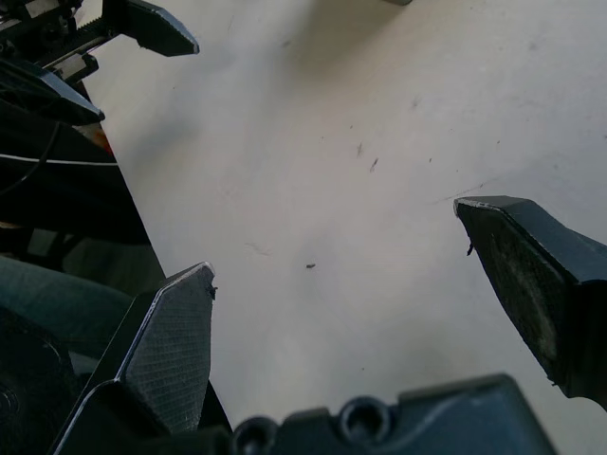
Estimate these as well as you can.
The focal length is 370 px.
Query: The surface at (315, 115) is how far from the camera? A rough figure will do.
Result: Roughly 18 centimeters from the viewpoint.
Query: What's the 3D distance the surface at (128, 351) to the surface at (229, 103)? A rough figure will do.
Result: 18 centimeters
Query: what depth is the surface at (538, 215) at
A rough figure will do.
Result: 7 centimeters from the camera.
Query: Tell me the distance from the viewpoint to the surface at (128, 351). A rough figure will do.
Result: Its depth is about 6 centimeters.
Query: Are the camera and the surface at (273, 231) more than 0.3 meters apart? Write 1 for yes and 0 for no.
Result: 0
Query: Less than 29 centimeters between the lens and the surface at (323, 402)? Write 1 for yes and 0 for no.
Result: 1
